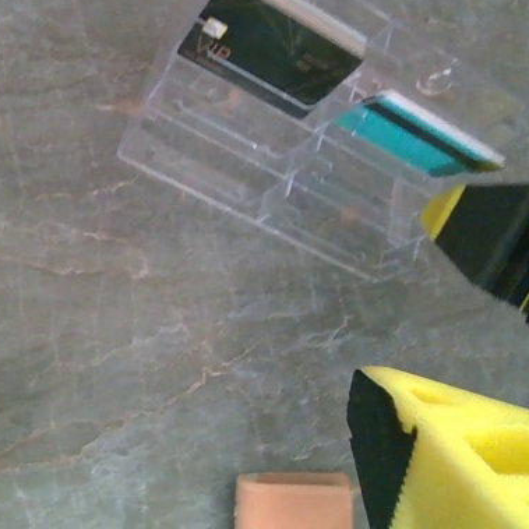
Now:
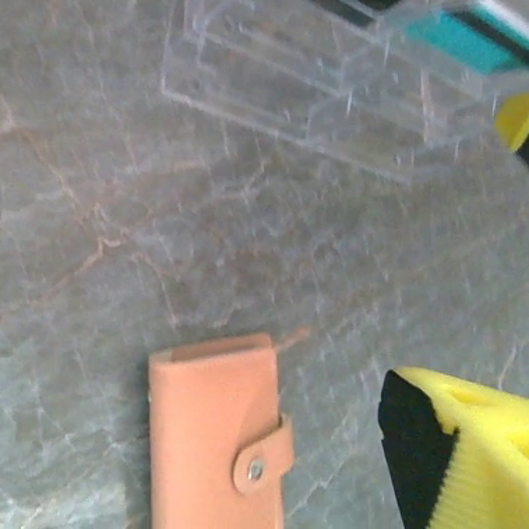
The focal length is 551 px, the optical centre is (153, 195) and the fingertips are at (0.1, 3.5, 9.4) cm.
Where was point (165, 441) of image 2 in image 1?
out of view
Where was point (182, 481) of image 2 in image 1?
out of view
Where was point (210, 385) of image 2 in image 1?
[288, 511]
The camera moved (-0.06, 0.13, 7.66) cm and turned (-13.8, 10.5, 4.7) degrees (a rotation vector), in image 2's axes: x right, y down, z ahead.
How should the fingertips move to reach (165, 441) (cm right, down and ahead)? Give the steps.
In image 1: out of view, so can't triangulate
Depth ≈ 23.7 cm
Right of the camera = (x - centre x) · depth / focal length = (165 - 153) · 23.7 / 551 = 0.5 cm
Down from the camera = (y - centre y) · depth / focal length = (441 - 195) · 23.7 / 551 = 10.6 cm
From the fingertips = (right, down, depth) - fingertips = (0.5, 10.6, 23.7) - (0.1, 3.5, 9.4) = (0.4, 7.1, 14.3) cm
Is that point where the fingertips would close? no
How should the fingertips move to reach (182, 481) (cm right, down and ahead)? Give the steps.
In image 1: out of view, so can't triangulate
Depth ≈ 23.8 cm
Right of the camera ≈ 1.2 cm
Down from the camera ≈ 12.5 cm
From the fingertips = (right, down, depth) - fingertips = (1.2, 12.5, 23.8) - (0.1, 3.5, 9.4) = (1.1, 9.0, 14.4) cm
Is that point where the fingertips would close? no
